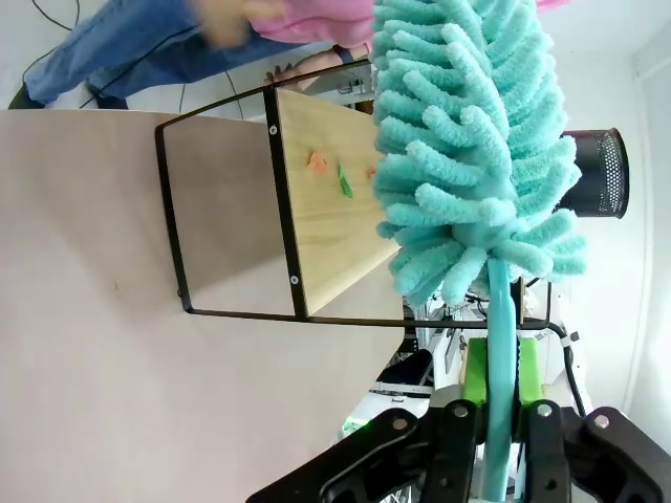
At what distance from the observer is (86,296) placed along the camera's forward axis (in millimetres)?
290

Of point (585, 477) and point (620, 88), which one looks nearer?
point (585, 477)

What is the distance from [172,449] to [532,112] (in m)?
0.461

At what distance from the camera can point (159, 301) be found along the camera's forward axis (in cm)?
39.2

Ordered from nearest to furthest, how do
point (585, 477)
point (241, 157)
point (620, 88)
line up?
point (585, 477) < point (241, 157) < point (620, 88)

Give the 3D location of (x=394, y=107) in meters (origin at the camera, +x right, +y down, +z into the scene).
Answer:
(0.018, -0.056, 0.122)

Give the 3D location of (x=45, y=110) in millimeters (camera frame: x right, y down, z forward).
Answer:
(-255, -137, 232)

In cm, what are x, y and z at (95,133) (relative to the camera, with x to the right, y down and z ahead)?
(-23.7, -13.1, 29.3)

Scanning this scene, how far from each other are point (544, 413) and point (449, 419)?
2.7cm

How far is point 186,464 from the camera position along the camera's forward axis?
0.397m

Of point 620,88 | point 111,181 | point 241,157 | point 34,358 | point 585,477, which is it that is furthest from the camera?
point 620,88

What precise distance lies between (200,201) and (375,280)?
2.205ft

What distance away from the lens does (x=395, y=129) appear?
121 millimetres

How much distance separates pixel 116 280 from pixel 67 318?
72mm

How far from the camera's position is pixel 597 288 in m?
2.715

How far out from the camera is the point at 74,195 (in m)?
0.277

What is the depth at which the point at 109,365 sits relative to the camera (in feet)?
1.020

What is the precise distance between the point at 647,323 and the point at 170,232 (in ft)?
12.168

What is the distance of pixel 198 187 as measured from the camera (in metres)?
0.432

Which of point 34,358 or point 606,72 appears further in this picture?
point 606,72

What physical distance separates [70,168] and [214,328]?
290 millimetres

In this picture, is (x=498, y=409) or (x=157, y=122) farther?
(x=157, y=122)

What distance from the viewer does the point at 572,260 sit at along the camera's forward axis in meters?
0.123
